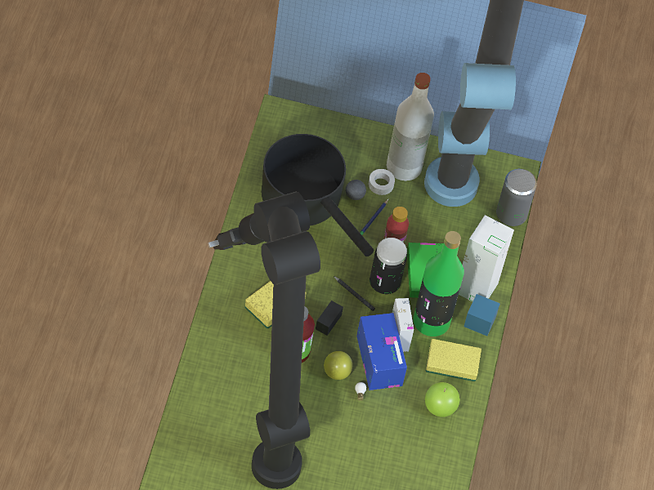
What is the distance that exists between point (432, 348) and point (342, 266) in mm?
268

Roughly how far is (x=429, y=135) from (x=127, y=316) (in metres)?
1.18

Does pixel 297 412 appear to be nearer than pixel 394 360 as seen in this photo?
Yes

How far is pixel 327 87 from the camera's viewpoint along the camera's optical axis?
4.88m

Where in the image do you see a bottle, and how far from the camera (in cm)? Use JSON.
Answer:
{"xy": [411, 132], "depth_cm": 452.4}

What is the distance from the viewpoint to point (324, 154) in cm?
461.9

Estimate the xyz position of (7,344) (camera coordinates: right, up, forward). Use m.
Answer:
(-0.773, -0.240, 5.369)

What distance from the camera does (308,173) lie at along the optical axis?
15.240ft

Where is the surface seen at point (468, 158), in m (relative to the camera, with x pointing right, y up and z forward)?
(0.288, 0.176, 4.537)

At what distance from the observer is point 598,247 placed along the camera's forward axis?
224.29 inches

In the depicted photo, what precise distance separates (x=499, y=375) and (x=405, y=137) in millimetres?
1091

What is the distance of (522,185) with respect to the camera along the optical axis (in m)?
4.53

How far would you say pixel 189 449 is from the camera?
426.0 centimetres

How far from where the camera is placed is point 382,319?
4378mm

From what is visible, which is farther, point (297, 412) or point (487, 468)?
point (487, 468)

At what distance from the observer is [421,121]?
4503 mm

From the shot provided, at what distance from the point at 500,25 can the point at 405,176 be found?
47.0 centimetres

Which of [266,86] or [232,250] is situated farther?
[266,86]
